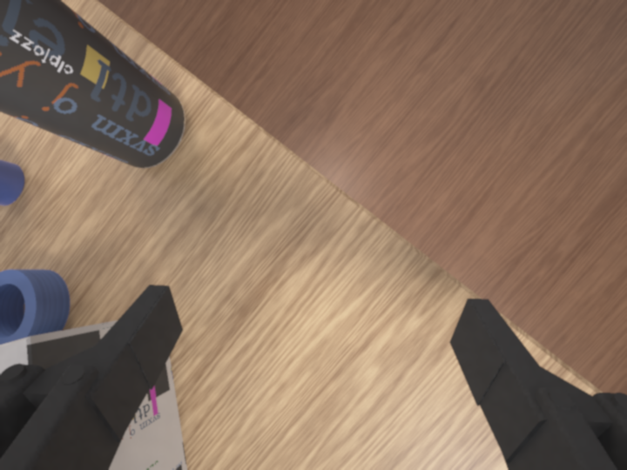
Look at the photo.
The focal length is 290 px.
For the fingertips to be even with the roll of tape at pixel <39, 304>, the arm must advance 4cm.
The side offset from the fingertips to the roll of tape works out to 16cm left.
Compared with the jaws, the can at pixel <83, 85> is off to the left.
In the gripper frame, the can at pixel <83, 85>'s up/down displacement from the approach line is 7cm up.
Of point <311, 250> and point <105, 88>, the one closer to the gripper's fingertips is point <311, 250>.
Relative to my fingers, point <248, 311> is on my left.
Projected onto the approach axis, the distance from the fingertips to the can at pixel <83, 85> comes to 6cm.
